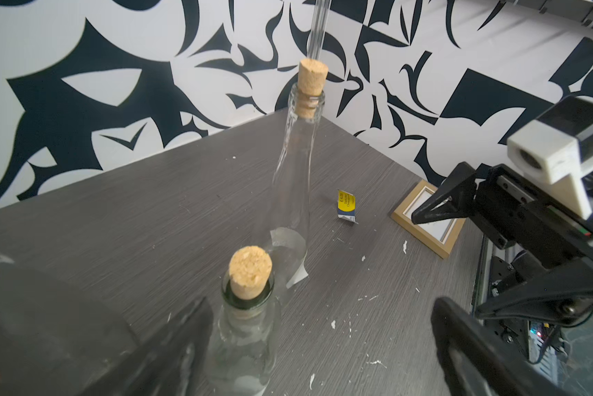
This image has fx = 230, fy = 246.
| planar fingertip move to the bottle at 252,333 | Left by 1.6 inches, down by 2.3 inches. |
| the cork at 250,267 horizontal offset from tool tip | Left by 1.4 inches. |
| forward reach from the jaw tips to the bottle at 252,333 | 1.1 inches. |
